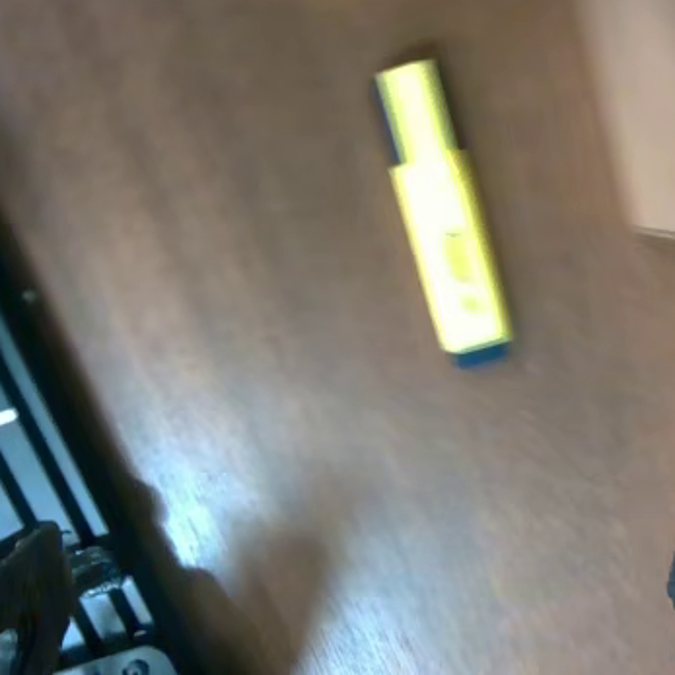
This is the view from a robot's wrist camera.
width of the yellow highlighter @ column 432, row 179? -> 2.8cm
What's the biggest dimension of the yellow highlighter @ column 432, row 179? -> 11.8cm
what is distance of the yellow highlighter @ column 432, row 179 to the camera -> 23.6cm
